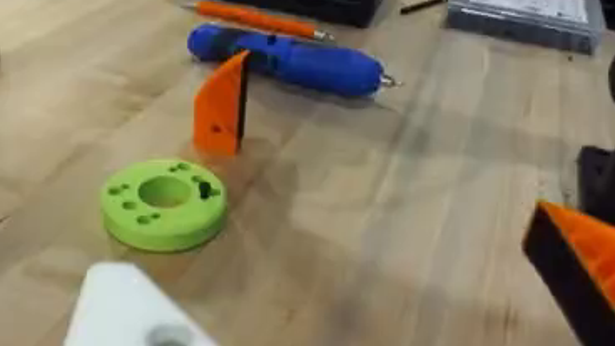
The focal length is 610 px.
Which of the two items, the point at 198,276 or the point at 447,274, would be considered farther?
the point at 447,274

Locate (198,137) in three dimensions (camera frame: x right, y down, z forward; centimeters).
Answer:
(-9.3, -3.0, 51.0)

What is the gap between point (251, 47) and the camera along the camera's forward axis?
623 mm

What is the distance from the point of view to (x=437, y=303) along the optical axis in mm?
404

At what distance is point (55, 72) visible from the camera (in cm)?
59.1

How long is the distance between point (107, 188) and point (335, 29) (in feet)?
1.458

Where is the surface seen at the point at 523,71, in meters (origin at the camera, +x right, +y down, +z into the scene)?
(0.251, -0.119, 0.743)

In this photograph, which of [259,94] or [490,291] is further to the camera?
[259,94]

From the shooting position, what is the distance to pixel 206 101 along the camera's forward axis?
49.0cm

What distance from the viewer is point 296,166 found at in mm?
512

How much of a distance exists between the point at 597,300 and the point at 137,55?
0.555 meters

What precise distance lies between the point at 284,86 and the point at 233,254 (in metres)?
0.266

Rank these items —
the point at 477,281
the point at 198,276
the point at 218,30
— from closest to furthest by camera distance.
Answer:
the point at 198,276 < the point at 477,281 < the point at 218,30

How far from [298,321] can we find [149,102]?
289 mm

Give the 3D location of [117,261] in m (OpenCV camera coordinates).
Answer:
(-0.125, 0.058, 0.390)

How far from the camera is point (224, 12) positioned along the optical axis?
0.755 meters

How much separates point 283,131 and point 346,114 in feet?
0.250

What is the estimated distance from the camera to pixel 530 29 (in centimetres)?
81.2

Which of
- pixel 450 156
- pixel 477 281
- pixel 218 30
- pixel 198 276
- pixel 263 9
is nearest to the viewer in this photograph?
pixel 198 276

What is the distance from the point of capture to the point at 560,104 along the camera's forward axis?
2.235 feet

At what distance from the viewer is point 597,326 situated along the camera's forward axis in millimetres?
185

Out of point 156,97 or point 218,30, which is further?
point 218,30

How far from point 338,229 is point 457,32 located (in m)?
0.466
